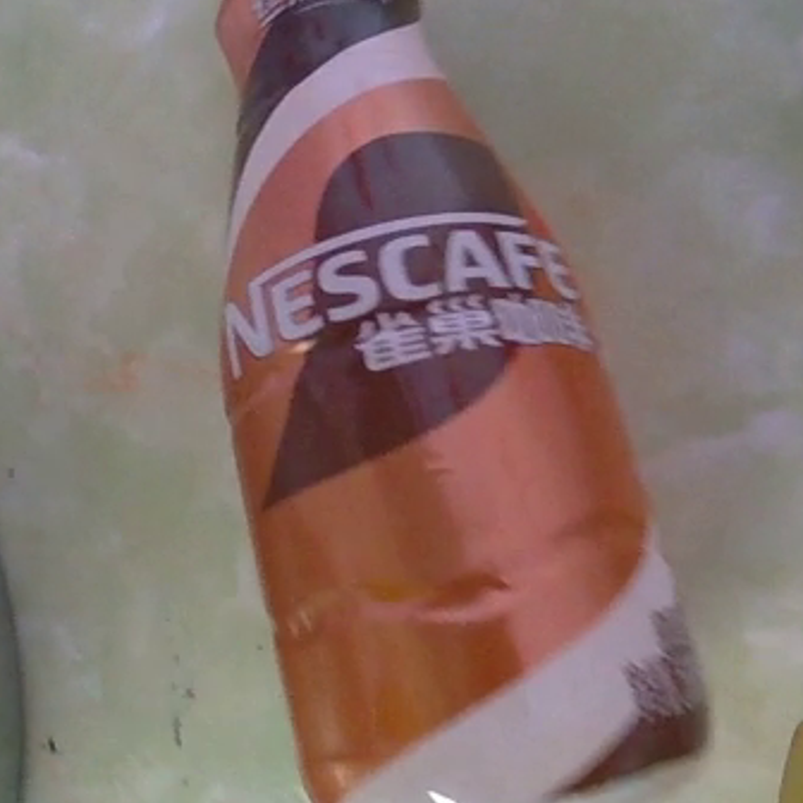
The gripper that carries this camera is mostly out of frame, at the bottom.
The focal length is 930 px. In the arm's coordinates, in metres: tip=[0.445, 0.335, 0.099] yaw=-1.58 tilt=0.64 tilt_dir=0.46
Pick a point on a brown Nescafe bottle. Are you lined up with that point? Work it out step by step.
Brown Nescafe bottle: pixel (438, 436)
Where the gripper would land if lowered vertically: (398, 744)
Gap right in the picture ≈ 0.005 m
Gap up in the picture ≈ 0.036 m
Picture right, in the arm's axes = (cos(yaw), sin(yaw)) = (cos(-1.58), sin(-1.58)) = (-0.009, -1.000)
Picture up, in the arm's axes = (-sin(yaw), cos(yaw)) = (1.000, -0.009)
Move = gap right × picture right + gap up × picture up = 0.005 × (-0.009, -1.000) + 0.036 × (1.000, -0.009) = (0.036, -0.005) m
New position = tip + move = (0.445, 0.335) + (0.036, -0.005) = (0.481, 0.330) m
Length of the move = √(0.036² + (-0.005)²) = 0.036 m
Lined up (within 0.02 m)? 0.036 ≥ 0.02, so no
